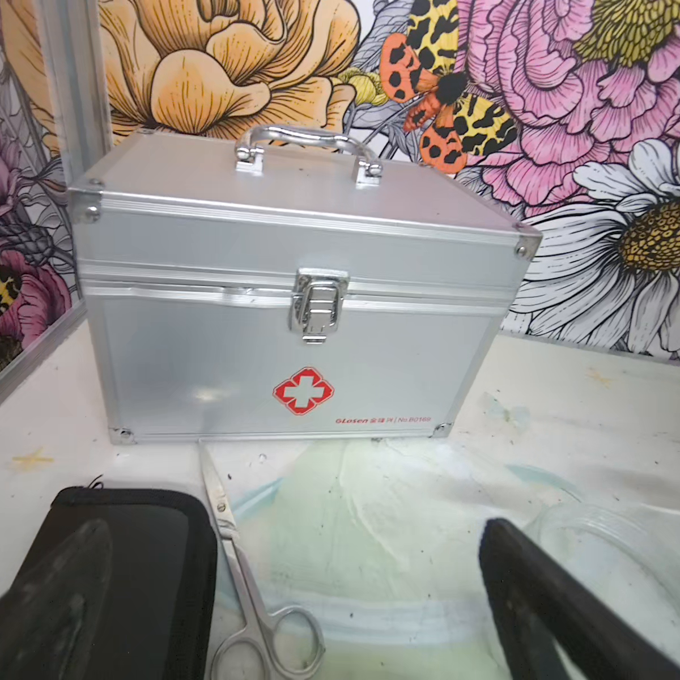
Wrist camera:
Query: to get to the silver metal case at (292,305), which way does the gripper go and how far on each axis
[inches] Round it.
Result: 0 inches left, 0 inches up and 5 inches forward
